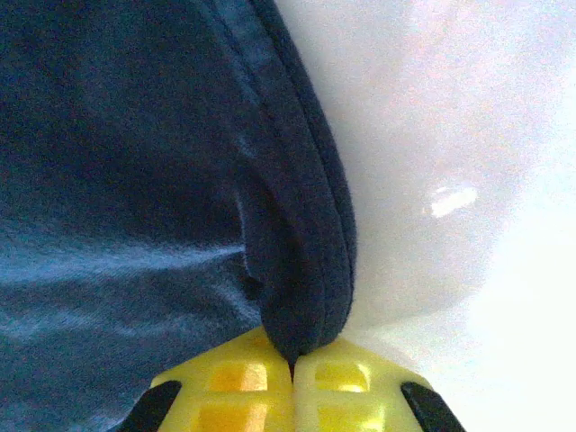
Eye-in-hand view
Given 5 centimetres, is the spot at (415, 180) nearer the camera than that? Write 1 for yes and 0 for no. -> 0
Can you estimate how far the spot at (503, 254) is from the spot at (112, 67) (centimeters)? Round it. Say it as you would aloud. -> Nine centimetres
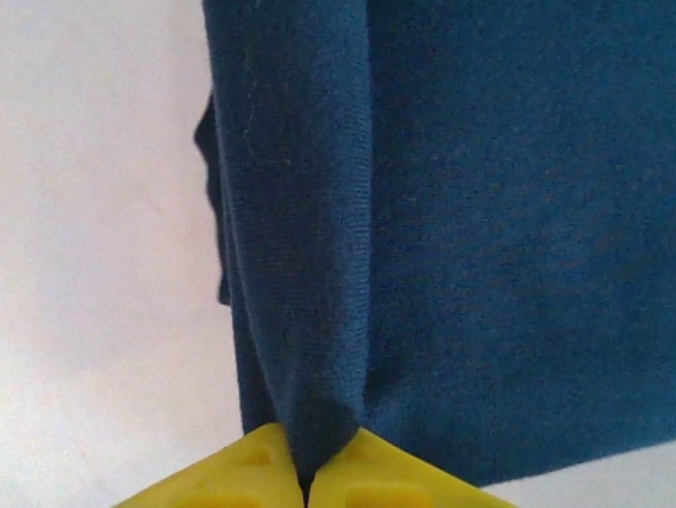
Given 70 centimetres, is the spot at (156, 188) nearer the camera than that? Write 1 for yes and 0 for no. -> 1
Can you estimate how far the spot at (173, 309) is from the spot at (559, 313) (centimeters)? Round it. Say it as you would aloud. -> Nineteen centimetres
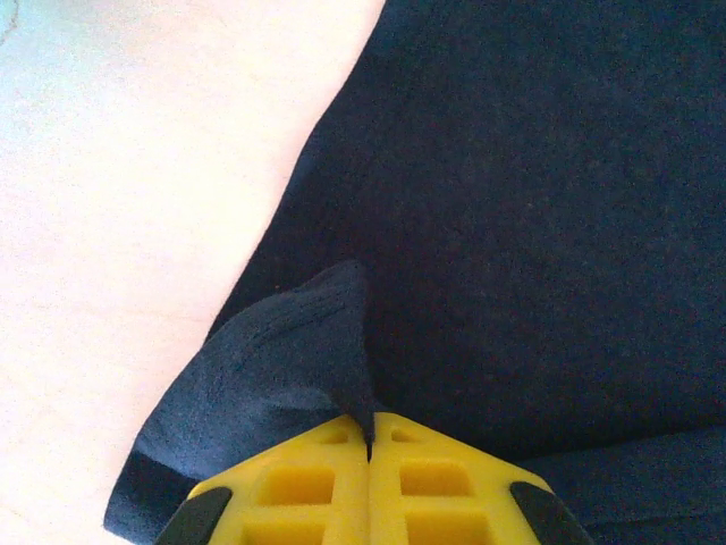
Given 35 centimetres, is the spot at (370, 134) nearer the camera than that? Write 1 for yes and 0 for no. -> 1
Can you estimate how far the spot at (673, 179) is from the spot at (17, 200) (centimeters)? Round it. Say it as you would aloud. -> Twenty-four centimetres
